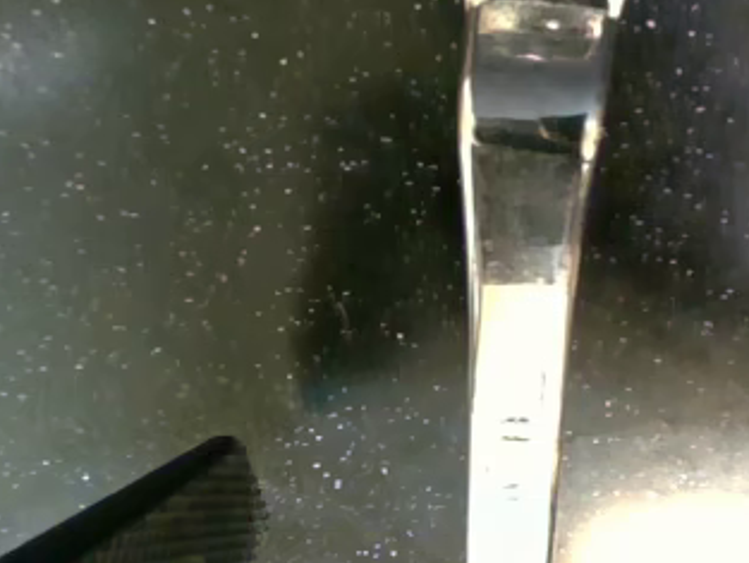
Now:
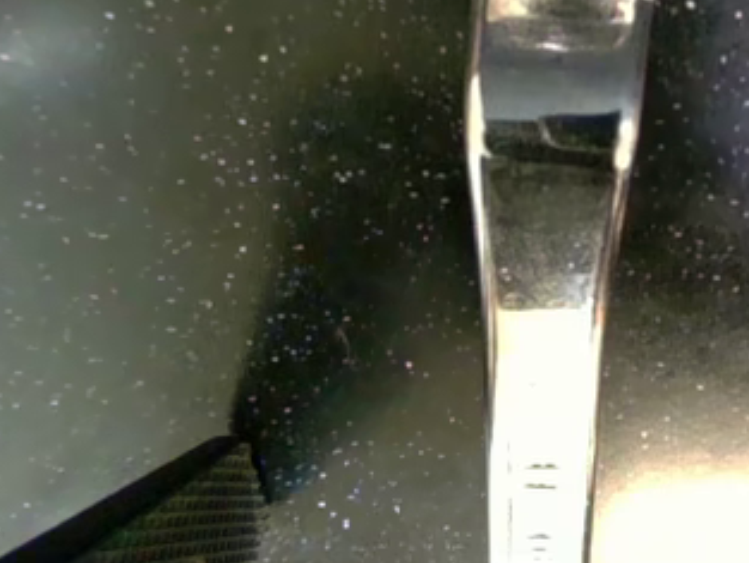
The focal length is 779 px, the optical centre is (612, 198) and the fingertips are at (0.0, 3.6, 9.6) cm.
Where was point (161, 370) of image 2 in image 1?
[178, 337]
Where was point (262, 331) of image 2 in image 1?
[269, 303]
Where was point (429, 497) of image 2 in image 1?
[414, 459]
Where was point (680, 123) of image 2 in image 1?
[641, 125]
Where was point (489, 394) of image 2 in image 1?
[470, 360]
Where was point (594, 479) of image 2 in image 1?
[563, 441]
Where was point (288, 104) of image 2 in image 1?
[303, 101]
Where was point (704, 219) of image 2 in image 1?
[662, 210]
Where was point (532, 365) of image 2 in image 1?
[510, 329]
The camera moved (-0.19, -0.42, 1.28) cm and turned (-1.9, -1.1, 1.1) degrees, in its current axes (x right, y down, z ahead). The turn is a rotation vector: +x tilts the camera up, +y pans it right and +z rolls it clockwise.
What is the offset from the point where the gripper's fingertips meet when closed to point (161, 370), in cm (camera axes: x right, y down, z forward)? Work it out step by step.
Same point in image 1: (178, 337)
Lens distortion: small
Without the rotation = (178, 337) rotated by (1.9, 1.1, -1.1) degrees = (202, 317)
Disparity in y = 317 − 370 = -53 px
Pixels from centre = 317 − 198 = 119 px
Depth = (focal length × move down − pixels from centre × move ahead) / disparity = (779 × (-0.42) − 119 × 1.28) / (-53) = (-327.18 − 152.32) / (-53) = -479.5 / (-53) = 9.0 cm
Right of the camera = (x − centre x) × depth / focal length = (161 − 612) × 9.0 / 779 = -5.2 cm
Down from the camera = (y − centre y) × depth / focal length = (370 − 198) × 9.0 / 779 = 2.0 cm
Offset = (right, down, depth) − fingertips = (-5.2, 2.0, 9.0) − (0.0, 3.6, 9.6) = (-5.2, -1.6, -0.6) cm
Between the fingers? no
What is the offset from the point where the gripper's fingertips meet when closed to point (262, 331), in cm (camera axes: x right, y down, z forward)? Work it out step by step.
Same point in image 1: (269, 303)
Lens distortion: small
Without the rotation = (269, 303) rotated by (1.9, 1.1, -1.1) degrees = (290, 282)
Disparity in y = 282 − 331 = -49 px
Pixels from centre = 282 − 198 = 84 px
Depth = (focal length × move down − pixels from centre × move ahead) / disparity = (779 × (-0.42) − 84 × 1.28) / (-49) = (-327.18 − 107.52) / (-49) = -434.7 / (-49) = 8.9 cm
Right of the camera = (x − centre x) × depth / focal length = (262 − 612) × 8.9 / 779 = -4.0 cm
Down from the camera = (y − centre y) × depth / focal length = (331 − 198) × 8.9 / 779 = 1.5 cm
Offset = (right, down, depth) − fingertips = (-4.0, 1.5, 8.9) − (0.0, 3.6, 9.6) = (-4.0, -2.1, -0.7) cm
Between the fingers? no
